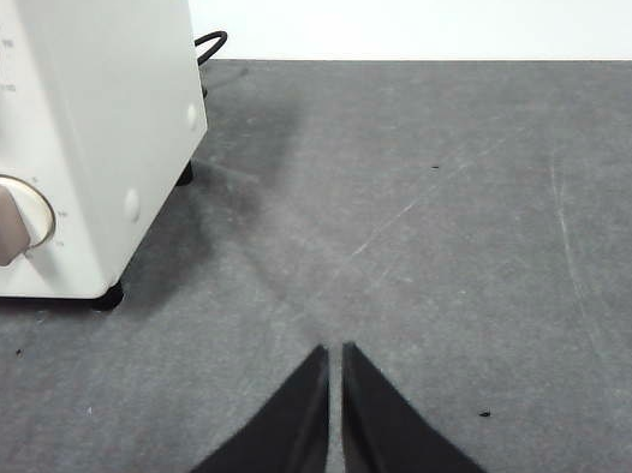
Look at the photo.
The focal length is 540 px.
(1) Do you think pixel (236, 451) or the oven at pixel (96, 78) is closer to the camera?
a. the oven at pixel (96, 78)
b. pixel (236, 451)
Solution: b
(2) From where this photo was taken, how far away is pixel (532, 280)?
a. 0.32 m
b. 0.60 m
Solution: a
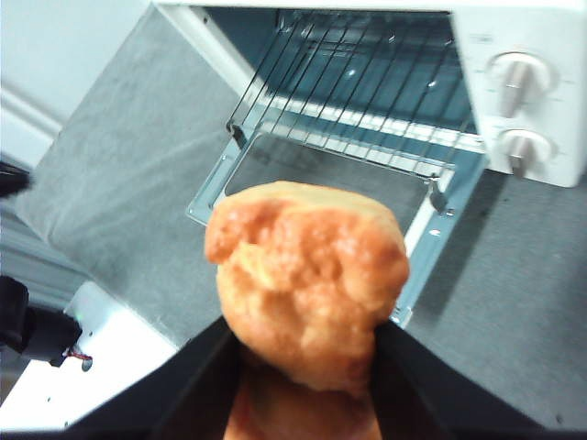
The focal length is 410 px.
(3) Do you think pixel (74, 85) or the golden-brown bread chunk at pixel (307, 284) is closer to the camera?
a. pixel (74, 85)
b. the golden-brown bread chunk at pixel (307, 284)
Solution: b
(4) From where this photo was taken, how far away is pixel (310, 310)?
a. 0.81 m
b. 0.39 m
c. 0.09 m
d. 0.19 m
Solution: c
